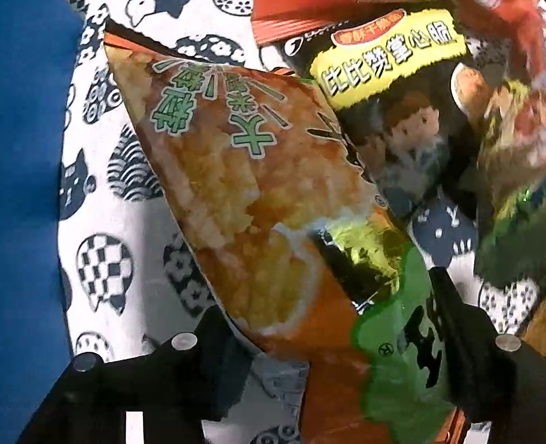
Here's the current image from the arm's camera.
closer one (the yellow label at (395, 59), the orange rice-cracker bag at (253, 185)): orange rice-cracker bag
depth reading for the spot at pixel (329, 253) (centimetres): 7.8
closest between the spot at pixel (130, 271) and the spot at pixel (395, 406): spot at pixel (395, 406)
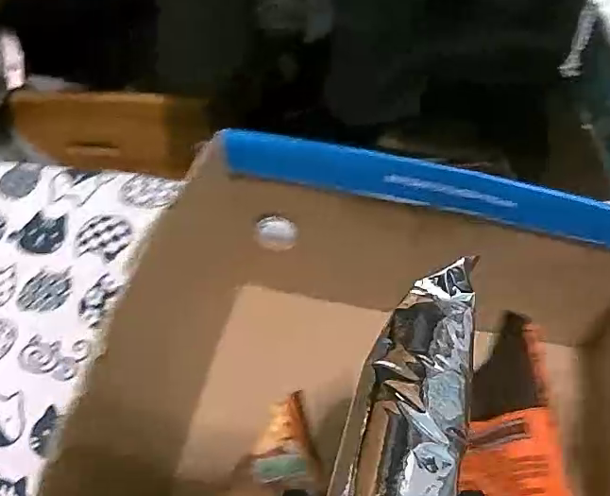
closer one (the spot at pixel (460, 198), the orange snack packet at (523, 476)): orange snack packet at (523, 476)
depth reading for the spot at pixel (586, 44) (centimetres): 50.8
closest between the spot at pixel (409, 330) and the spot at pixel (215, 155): spot at pixel (409, 330)
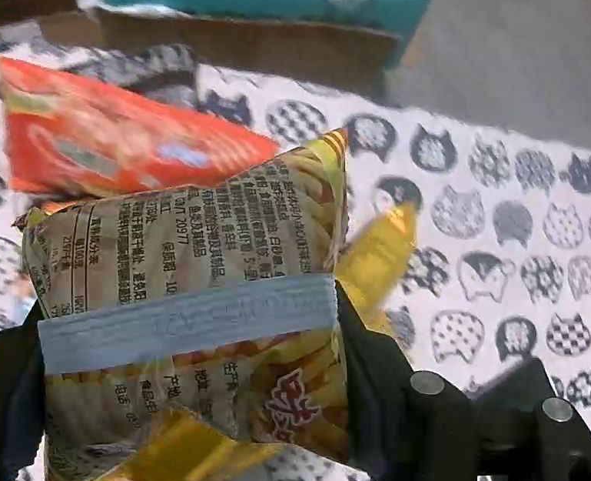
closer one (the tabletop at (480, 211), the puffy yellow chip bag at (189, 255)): puffy yellow chip bag
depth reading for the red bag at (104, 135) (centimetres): 21.2
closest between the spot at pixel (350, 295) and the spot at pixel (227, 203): spot at pixel (227, 203)
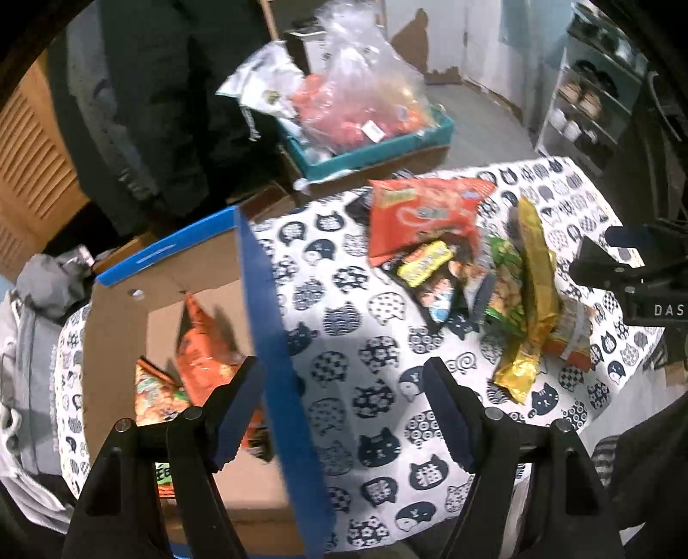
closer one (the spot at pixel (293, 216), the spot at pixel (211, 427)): spot at pixel (211, 427)
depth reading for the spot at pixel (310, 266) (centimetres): 30.3
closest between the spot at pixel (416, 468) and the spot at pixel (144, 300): spot at pixel (416, 468)
